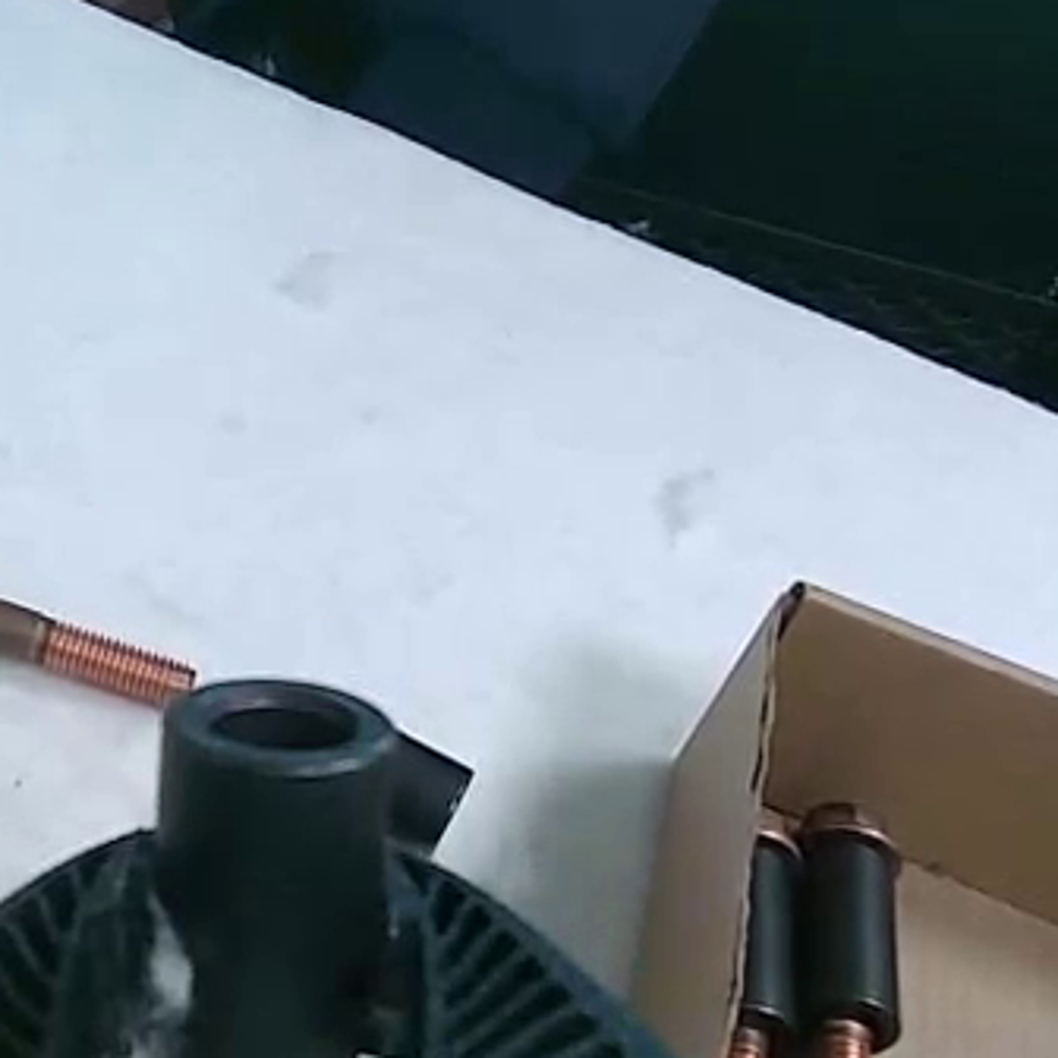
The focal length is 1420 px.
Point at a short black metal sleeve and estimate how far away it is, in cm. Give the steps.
Pixel: (275, 810)
Edge pixels: (167, 911), (387, 927)
Size in pixels = √((387 − 167)² + (927 − 911)²) = 221 px
True size ≈ 1.9 cm
Depth = focal length × true size ÷ size in pixels = 1420 × 1.9 ÷ 221 = 12.2 cm
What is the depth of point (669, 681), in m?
0.30
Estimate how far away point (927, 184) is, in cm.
63.0
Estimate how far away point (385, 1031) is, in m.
0.12
